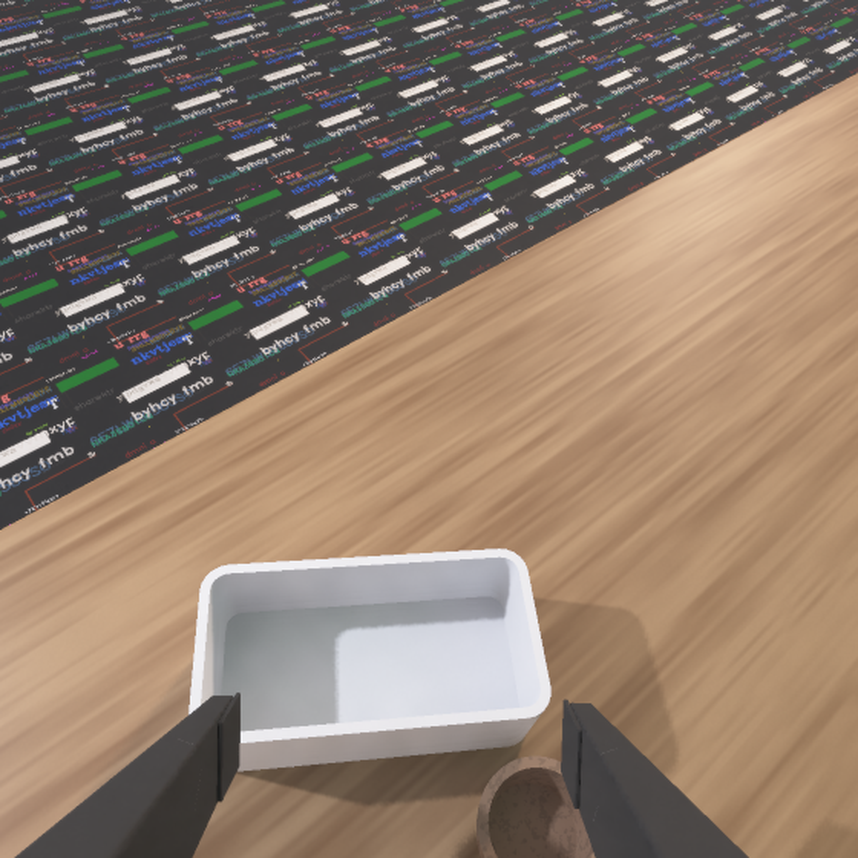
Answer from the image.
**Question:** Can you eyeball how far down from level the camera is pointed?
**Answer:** 54°.

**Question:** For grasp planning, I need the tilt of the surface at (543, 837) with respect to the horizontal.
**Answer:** 0°.

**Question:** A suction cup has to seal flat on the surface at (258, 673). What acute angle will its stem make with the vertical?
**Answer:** 0°.

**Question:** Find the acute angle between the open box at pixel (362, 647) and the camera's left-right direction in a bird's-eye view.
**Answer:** 6°.

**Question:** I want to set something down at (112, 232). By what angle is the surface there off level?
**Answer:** 0°.

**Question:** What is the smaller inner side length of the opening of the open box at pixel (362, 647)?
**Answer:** 4.2 cm.

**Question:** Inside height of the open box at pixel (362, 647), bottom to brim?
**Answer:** 2.8 cm.

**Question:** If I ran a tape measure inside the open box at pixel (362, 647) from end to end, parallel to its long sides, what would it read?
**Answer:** 8.6 cm.

